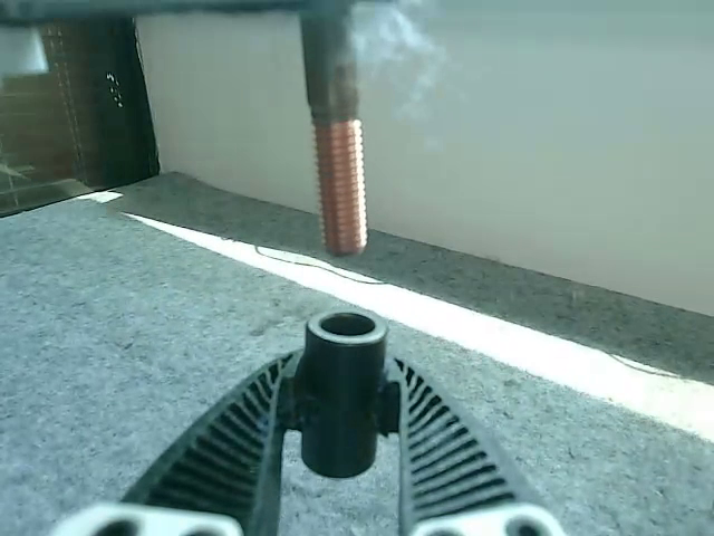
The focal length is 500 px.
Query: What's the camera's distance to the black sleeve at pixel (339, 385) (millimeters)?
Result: 113
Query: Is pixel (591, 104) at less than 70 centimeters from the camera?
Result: yes
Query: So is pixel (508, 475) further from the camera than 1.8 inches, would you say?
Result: yes
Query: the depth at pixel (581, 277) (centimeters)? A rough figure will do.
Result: 47
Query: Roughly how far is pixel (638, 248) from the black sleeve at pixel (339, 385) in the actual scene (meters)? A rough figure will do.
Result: 0.40
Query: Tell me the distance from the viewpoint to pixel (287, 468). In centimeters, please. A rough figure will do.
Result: 28
